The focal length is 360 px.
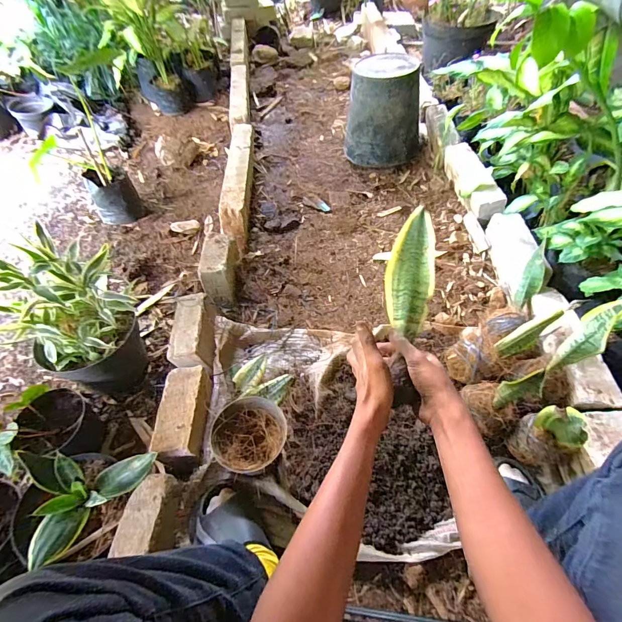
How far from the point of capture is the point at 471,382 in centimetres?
79.3

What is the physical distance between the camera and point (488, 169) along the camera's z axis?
1142mm

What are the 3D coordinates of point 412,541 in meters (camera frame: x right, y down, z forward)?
(0.186, 0.423, 0.659)

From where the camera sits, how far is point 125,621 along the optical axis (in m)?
0.261

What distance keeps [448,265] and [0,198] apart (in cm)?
166.2

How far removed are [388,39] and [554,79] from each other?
145.5 cm

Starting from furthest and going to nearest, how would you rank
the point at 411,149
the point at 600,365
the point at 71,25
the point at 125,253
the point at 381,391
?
1. the point at 71,25
2. the point at 411,149
3. the point at 125,253
4. the point at 600,365
5. the point at 381,391

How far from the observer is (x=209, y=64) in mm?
1959

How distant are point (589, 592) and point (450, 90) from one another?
199.6 cm

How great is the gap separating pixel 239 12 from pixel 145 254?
1935 millimetres

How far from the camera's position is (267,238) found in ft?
4.083

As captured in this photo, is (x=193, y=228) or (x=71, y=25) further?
(x=71, y=25)

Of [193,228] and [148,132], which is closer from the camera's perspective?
[193,228]

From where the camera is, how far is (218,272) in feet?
3.171

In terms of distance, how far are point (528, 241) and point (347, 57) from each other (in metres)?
1.828

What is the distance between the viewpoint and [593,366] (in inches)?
28.96

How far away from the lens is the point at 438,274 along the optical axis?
1102 millimetres

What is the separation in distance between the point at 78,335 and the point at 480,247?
110.4 centimetres

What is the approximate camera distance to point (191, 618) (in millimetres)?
361

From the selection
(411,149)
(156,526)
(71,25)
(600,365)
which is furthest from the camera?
(71,25)

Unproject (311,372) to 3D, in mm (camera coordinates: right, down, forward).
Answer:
(1, 154, 907)

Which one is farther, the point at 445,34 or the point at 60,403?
the point at 445,34

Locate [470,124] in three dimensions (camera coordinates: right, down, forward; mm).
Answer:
(532, -621, 1201)
